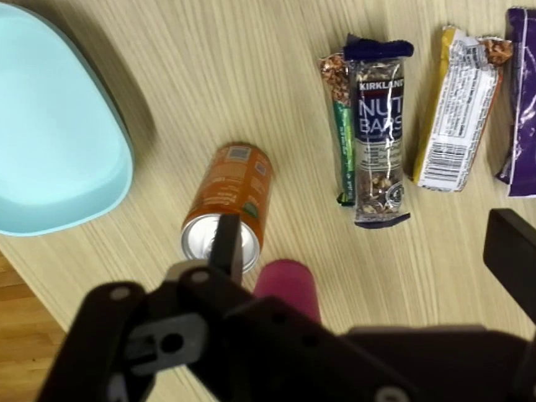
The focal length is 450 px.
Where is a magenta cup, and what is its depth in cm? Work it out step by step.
Location: (290, 289)
Edge pixels: (260, 271), (317, 295)
Size in the image = sqrt((317 - 260)^2 + (295 - 271)^2) = 62 px
True size ≈ 5.8 cm
Depth = focal length * true size / size in the image = 450 * 5.8 / 62 = 42.1 cm
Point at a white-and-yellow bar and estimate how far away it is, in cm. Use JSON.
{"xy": [458, 115], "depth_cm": 33.2}
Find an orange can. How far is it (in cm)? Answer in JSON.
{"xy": [234, 183], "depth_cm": 32.2}
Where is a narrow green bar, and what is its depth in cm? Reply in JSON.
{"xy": [345, 146], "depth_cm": 35.0}
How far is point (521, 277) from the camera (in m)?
0.137
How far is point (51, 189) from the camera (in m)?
0.418
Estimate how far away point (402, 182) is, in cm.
35.8
